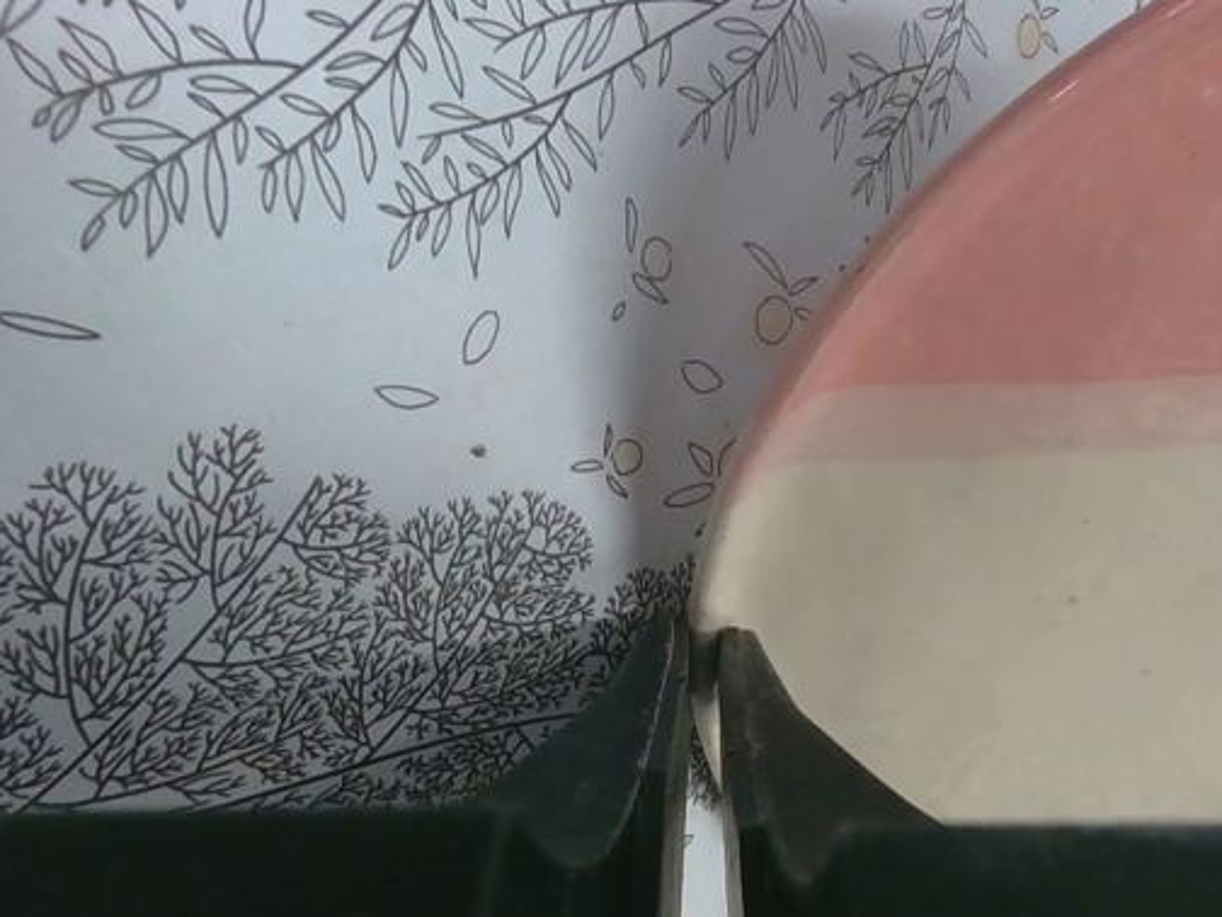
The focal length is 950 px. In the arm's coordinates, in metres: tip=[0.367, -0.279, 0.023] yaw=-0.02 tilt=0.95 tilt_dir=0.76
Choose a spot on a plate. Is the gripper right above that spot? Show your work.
Plate: at (1109, 517)
Where the gripper would land: (702, 647)
Error right in the picture ~ 0.042 m
Error up in the picture ~ 0.022 m
Picture right, in the arm's axes = (cos(yaw), sin(yaw)) = (cos(-0.02), sin(-0.02)) = (1.000, -0.020)
Picture up, in the arm's axes = (-sin(yaw), cos(yaw)) = (0.020, 1.000)
Move = error right * picture right + error up * picture up = 0.042 * (1.000, -0.020) + 0.022 * (0.020, 1.000) = (0.042, 0.021) m
Goal = tip + move = (0.367, -0.279) + (0.042, 0.021) = (0.409, -0.258) m
Length of the move = sqrt(0.042**2 + 0.021**2) = 0.047 m
Lined up (within 0.02 m)? 0.047 >= 0.02, so no
